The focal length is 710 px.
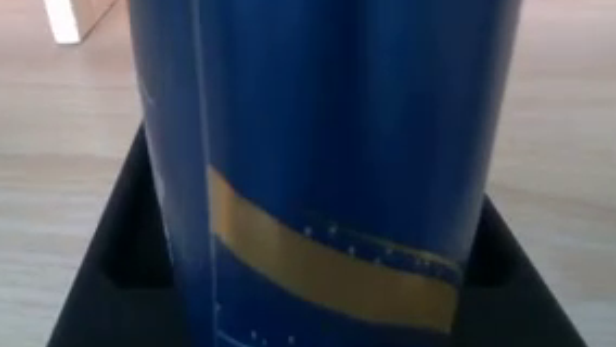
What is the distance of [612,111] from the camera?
0.307 meters

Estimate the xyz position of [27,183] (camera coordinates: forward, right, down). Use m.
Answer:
(0.295, -0.120, 0.004)

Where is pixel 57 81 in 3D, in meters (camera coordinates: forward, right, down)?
(0.369, -0.135, -0.049)

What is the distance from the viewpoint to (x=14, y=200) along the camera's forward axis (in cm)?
28.6

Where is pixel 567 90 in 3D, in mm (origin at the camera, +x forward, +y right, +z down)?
(321, 113, -37)

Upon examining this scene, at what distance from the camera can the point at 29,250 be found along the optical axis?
0.261 metres

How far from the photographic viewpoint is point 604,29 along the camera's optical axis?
36.4 cm

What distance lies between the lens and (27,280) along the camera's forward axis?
0.248 m

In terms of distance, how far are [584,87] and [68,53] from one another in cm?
27.1

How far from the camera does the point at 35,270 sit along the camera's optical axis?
0.827 feet

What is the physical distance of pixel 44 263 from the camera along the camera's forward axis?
0.837ft

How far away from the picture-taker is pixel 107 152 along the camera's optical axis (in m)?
0.309

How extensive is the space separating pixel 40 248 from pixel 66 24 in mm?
185

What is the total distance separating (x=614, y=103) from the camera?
0.311 metres
